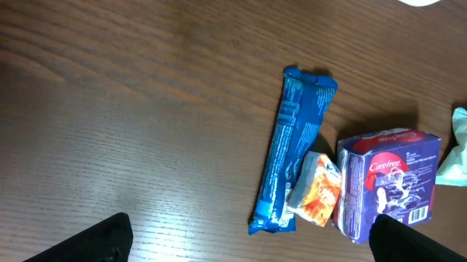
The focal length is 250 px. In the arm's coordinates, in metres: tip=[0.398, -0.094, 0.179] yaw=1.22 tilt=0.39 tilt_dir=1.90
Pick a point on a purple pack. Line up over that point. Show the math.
Purple pack: pixel (389, 158)
Spot straight below the gripper: (194, 135)
Offset right in the picture ≈ 0.206 m
Offset up in the picture ≈ -0.025 m
Picture right, in the arm's axes = (cos(yaw), sin(yaw)) = (cos(1.22), sin(1.22)) = (0.344, 0.939)
Picture up, in the arm's axes = (-sin(yaw), cos(yaw)) = (-0.939, 0.344)
Move = offset right × picture right + offset up × picture up = 0.206 × (0.344, 0.939) + (-0.025) × (-0.939, 0.344) = (0.094, 0.185) m
Goal = tip + move = (0.398, -0.094) + (0.094, 0.185) = (0.492, 0.091) m
Distance to move = √(0.094² + 0.185²) = 0.208 m
Already lined up (within 0.02 m)? 0.208 ≥ 0.02, so no
